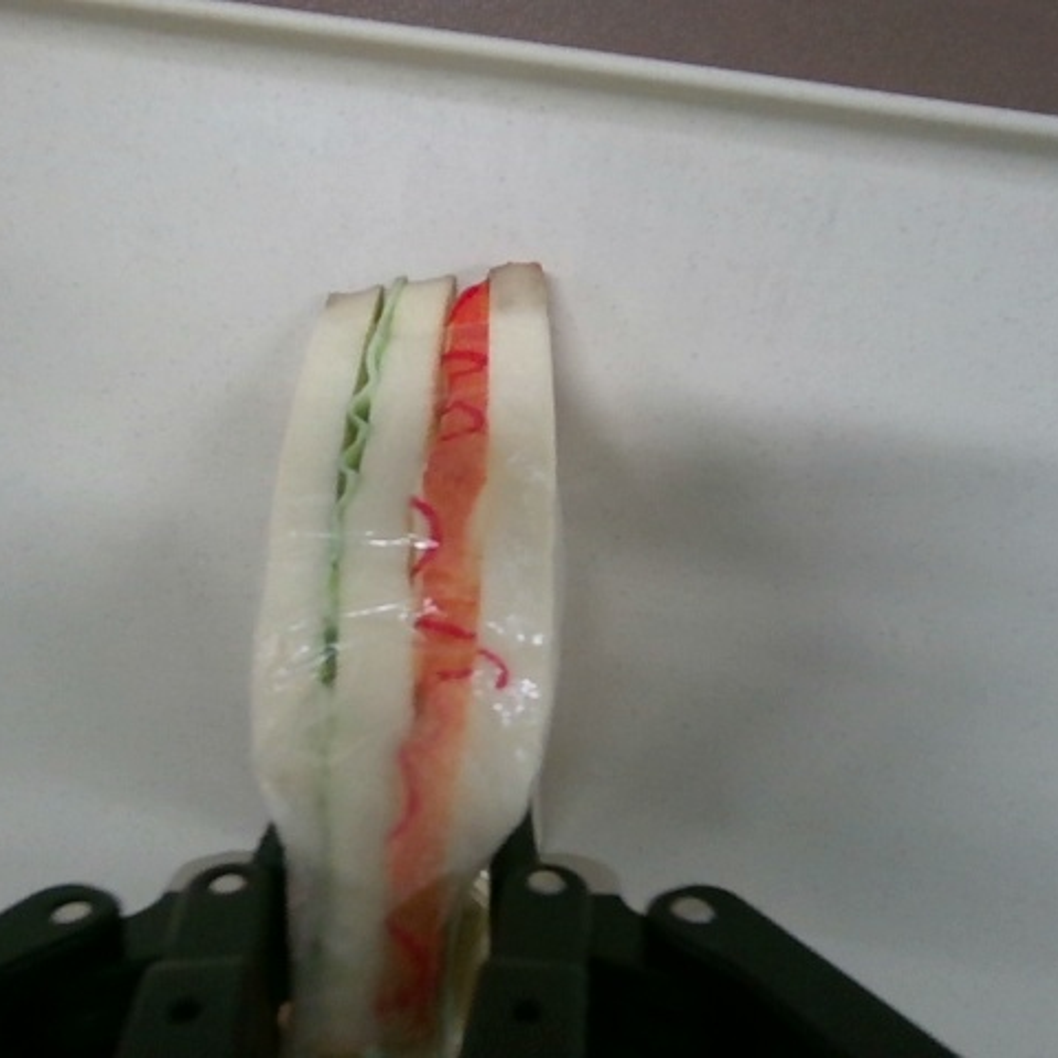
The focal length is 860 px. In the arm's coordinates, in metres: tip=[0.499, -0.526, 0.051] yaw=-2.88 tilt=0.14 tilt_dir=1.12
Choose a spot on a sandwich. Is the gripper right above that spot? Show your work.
Sandwich: at (417, 616)
Spot straight below the gripper: (414, 814)
Offset right in the image ≈ 0.005 m
Offset up in the image ≈ 0.050 m
Image right, in the arm's axes = (cos(yaw), sin(yaw)) = (cos(-2.88), sin(-2.88)) = (-0.966, -0.259)
Image up, in the arm's axes = (-sin(yaw), cos(yaw)) = (0.259, -0.966)
Move = offset right · image right + offset up · image up = 0.005 · (-0.966, -0.259) + 0.050 · (0.259, -0.966) = (0.008, -0.050) m
Target = tip + move = (0.499, -0.526) + (0.008, -0.050) = (0.507, -0.576) m
Distance to move = √(0.008² + (-0.050)²) = 0.051 m
Lined up (within 0.02 m)? 0.051 ≥ 0.02, so no
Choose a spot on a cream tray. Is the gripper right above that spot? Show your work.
Cream tray: at (869, 554)
Spot straight below the gripper: (414, 814)
Offset right in the image ≈ 0.096 m
Offset up in the image ≈ 0.039 m
Image right, in the arm's axes = (cos(yaw), sin(yaw)) = (cos(-2.88), sin(-2.88)) = (-0.966, -0.259)
Image up, in the arm's axes = (-sin(yaw), cos(yaw)) = (0.259, -0.966)
Move = offset right · image right + offset up · image up = 0.096 · (-0.966, -0.259) + 0.039 · (0.259, -0.966) = (-0.083, -0.063) m
Target = tip + move = (0.499, -0.526) + (-0.083, -0.063) = (0.416, -0.589) m
Distance to move = √((-0.083)² + (-0.063)²) = 0.104 m
Lined up (within 0.02 m)? 0.104 ≥ 0.02, so no
